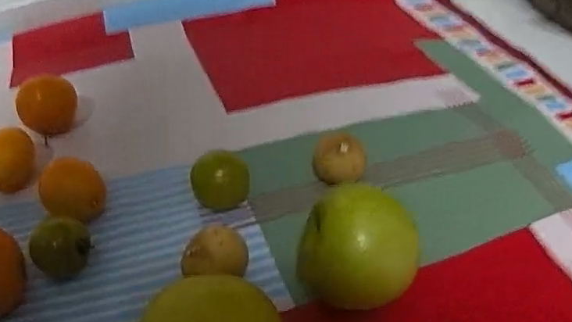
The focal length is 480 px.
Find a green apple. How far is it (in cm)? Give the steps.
Position in the image: (359, 245)
Edges: (341, 308), (380, 189)
Size in the image = sqrt((380 - 341)^2 + (308 - 189)^2) = 125 px
Physical size: about 4.6 cm
Distance from the camera = focal length * physical size / size in the image = 480 * 4.6 / 125 = 17.7 cm
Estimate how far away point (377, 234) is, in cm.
16.5
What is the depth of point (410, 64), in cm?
34.3
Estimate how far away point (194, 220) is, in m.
0.229
